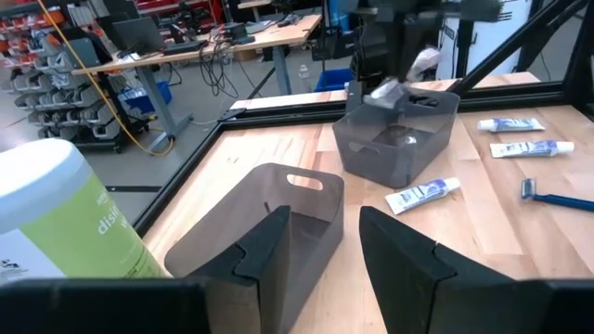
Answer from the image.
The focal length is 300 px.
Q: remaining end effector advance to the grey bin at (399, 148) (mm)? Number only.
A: 302
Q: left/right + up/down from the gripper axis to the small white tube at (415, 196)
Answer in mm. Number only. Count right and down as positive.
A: [+152, +123]
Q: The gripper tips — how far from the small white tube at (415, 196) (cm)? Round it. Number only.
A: 35
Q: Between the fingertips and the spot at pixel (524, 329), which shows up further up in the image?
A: the fingertips
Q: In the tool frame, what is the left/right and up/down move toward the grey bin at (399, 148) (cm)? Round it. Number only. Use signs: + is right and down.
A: [+13, +6]
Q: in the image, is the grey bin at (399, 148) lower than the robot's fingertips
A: no
